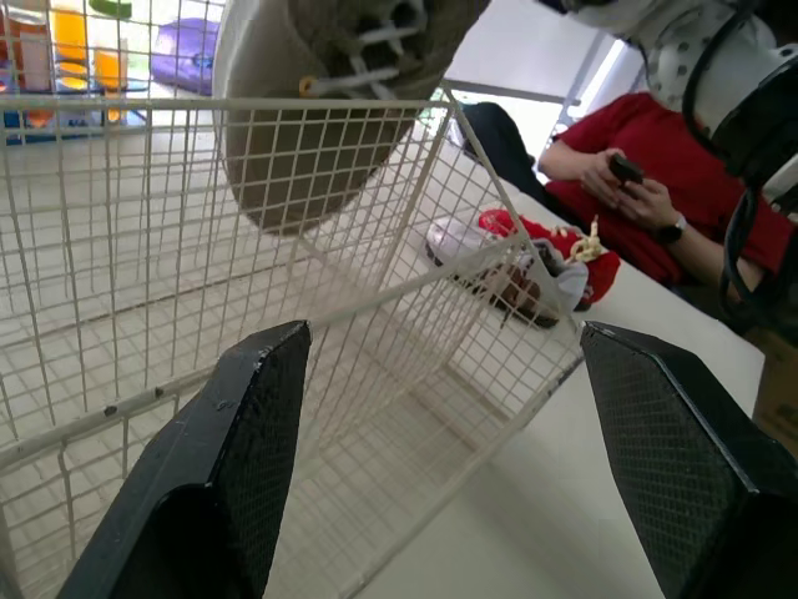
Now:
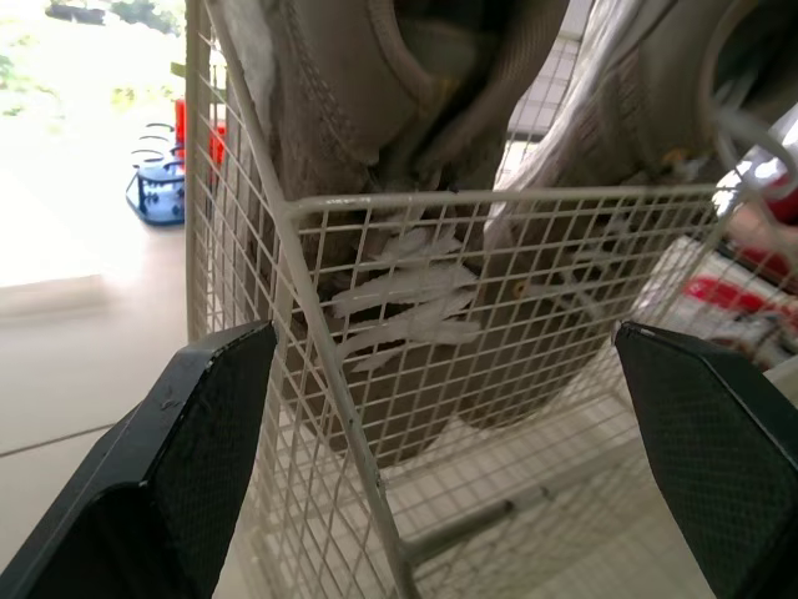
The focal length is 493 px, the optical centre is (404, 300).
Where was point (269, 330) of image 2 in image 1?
on the gripper
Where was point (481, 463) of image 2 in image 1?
hidden
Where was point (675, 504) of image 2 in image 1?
on the gripper
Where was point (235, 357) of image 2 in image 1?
on the gripper
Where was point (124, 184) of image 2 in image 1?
out of view
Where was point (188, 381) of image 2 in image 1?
on the gripper
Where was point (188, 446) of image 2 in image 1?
on the gripper
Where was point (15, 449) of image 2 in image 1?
out of view
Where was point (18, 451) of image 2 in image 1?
out of view
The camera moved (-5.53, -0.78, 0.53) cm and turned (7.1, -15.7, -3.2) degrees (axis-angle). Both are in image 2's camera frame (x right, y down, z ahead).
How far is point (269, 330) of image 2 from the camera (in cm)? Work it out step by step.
Same point in image 1: it moves with the camera, so can't triangulate
Estimated depth ≈ 9.7 cm
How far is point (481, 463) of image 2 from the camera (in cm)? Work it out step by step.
Same point in image 1: hidden, so can't triangulate
Estimated depth ≈ 29.1 cm
